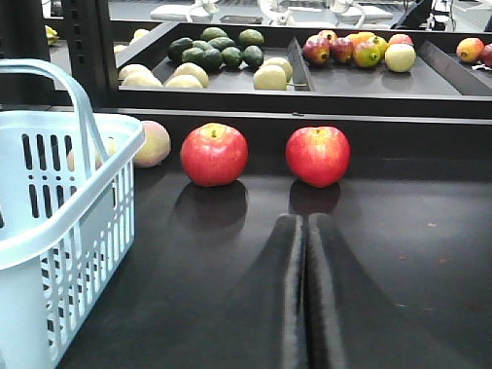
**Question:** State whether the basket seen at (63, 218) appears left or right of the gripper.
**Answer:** Left.

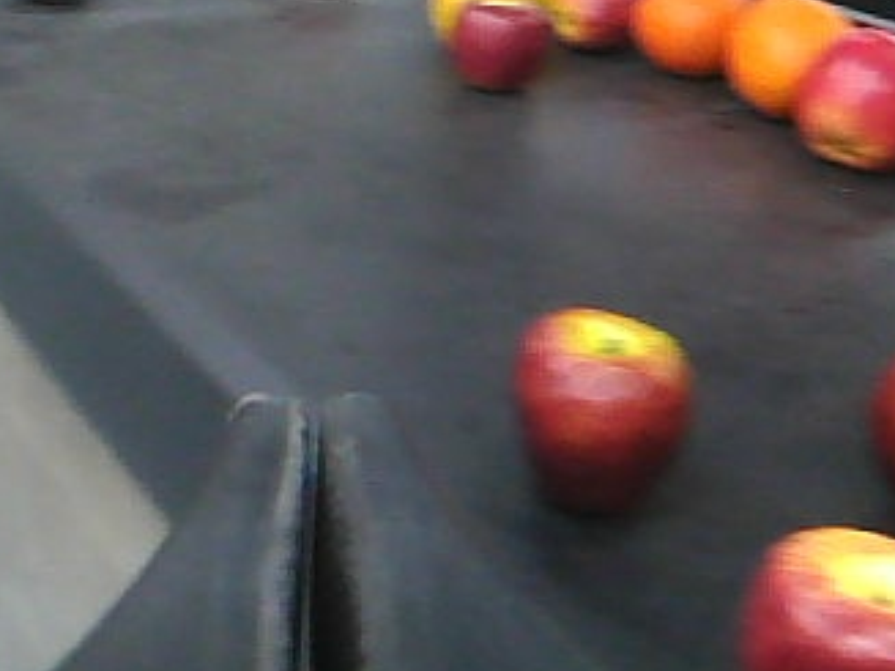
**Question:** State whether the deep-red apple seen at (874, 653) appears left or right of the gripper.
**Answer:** Right.

